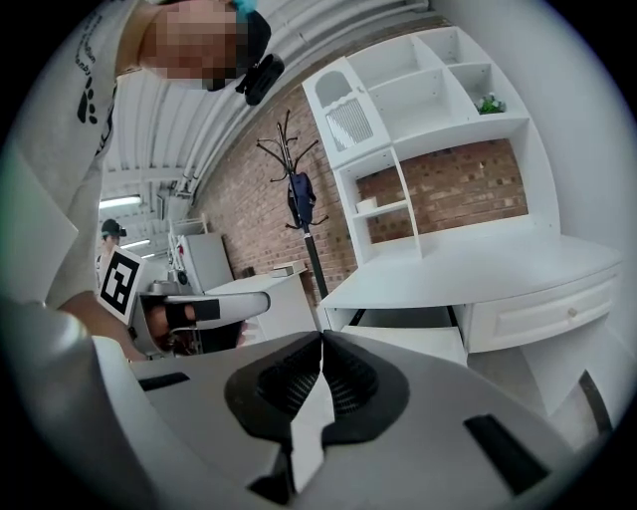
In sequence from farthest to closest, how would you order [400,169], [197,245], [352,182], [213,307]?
[197,245], [352,182], [400,169], [213,307]

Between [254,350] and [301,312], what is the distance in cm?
121.2

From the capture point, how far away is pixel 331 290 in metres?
1.247

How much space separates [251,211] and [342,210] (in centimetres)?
113.5

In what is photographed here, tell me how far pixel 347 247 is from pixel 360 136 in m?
0.707

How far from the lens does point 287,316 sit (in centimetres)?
108.5

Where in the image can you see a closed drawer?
[542,310]

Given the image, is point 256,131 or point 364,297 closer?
point 364,297

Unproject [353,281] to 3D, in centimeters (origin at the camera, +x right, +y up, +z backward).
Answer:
(12.5, -9.5, -56.6)

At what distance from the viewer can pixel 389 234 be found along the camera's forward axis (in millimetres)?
907

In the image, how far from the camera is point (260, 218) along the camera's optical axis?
1.553m

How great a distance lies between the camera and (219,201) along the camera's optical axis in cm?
203.0

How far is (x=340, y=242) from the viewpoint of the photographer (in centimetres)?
111.2

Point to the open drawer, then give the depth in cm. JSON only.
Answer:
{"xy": [408, 335], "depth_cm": 35.0}

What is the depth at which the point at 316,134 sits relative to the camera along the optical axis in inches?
39.04

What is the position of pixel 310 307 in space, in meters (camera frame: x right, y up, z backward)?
(-0.105, -0.481, -1.387)

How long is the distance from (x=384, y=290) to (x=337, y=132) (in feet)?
2.393

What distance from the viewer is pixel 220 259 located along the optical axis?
202.7 cm

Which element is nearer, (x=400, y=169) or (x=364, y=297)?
(x=364, y=297)
